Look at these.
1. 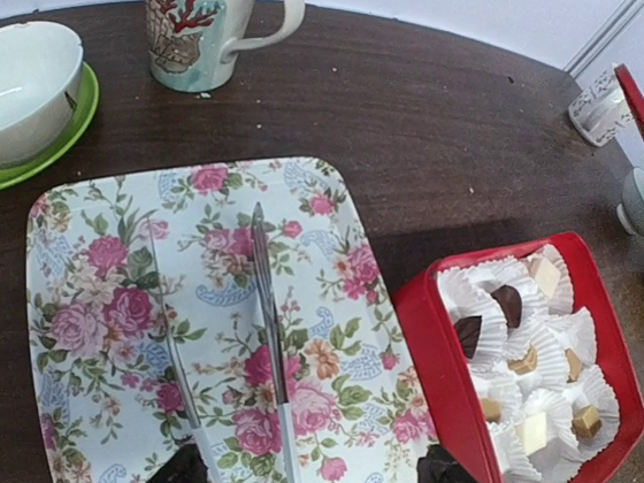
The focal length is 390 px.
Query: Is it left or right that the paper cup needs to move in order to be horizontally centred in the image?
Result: left
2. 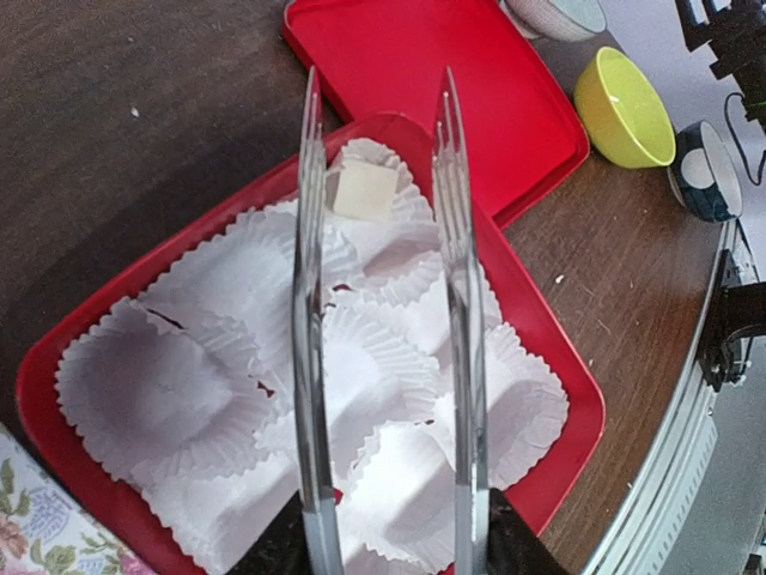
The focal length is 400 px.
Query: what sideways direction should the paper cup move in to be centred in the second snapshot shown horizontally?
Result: right
